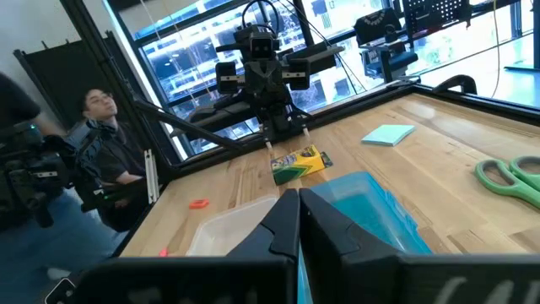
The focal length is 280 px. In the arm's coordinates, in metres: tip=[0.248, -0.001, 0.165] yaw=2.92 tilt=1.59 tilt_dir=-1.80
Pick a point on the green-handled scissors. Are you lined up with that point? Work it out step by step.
Green-handled scissors: pixel (521, 187)
Where the gripper would land if it went straight down: below the picture
Gap right in the picture ≈ 0.225 m
Gap up in the picture ≈ 0.181 m
Picture right, in the arm's axes = (cos(yaw), sin(yaw)) = (cos(2.92), sin(2.92)) = (-0.976, 0.220)
Picture up, in the arm's axes = (-sin(yaw), cos(yaw)) = (-0.220, -0.976)
Move = gap right * picture right + gap up * picture up = 0.225 * (-0.976, 0.220) + 0.181 * (-0.220, -0.976) = (-0.259, -0.127) m
New position = tip + move = (0.248, -0.001) + (-0.259, -0.127) = (-0.011, -0.128) m
Distance to move = sqrt((-0.259)^2 + (-0.127)^2) = 0.288 m
Lined up (within 0.02 m)? 0.288 >= 0.02, so no
